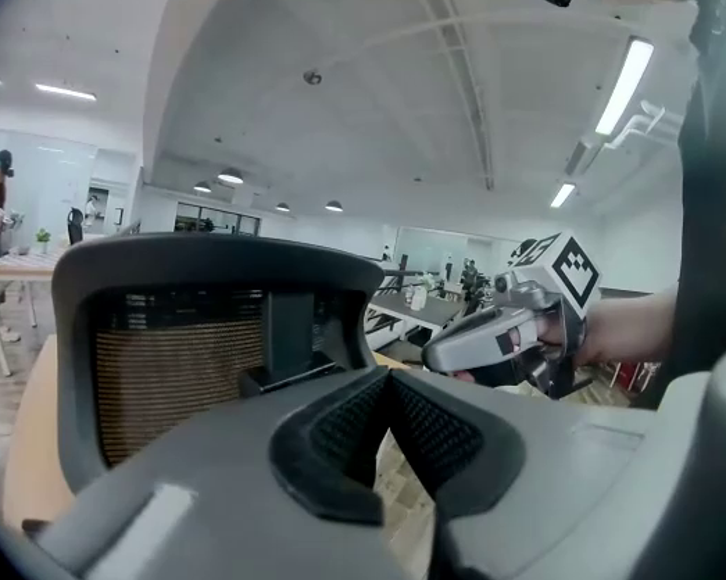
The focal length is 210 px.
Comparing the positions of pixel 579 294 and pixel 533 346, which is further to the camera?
pixel 533 346

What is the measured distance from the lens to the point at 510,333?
17.4cm

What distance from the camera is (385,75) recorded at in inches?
75.29

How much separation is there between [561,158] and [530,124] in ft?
3.84

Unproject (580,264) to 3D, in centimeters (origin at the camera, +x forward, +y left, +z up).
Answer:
(13.7, -20.4, 1.9)

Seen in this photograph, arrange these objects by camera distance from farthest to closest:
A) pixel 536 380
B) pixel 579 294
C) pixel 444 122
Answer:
1. pixel 444 122
2. pixel 536 380
3. pixel 579 294

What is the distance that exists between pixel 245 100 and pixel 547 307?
4.67 m

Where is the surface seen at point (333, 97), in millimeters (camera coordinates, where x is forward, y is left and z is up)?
(2533, 541, 2987)

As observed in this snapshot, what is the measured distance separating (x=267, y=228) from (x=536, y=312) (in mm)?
7565

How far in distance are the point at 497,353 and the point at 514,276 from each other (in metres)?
0.09

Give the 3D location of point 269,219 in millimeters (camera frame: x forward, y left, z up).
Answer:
(6573, 3146, 2282)

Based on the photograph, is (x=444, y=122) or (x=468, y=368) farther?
(x=444, y=122)

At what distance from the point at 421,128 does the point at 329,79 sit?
175.0 centimetres

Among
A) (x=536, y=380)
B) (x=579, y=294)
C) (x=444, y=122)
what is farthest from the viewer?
(x=444, y=122)

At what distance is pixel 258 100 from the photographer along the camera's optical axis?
8.610 feet

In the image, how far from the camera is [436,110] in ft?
7.84

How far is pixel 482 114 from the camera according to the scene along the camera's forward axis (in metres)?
2.04

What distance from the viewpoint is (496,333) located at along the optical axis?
6.95 inches

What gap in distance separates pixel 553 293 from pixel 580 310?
0.102ft

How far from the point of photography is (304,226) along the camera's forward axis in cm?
630.3

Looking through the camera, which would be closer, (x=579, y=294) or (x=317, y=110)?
(x=579, y=294)

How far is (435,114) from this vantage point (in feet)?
8.21

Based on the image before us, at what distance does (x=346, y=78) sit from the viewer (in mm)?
2068
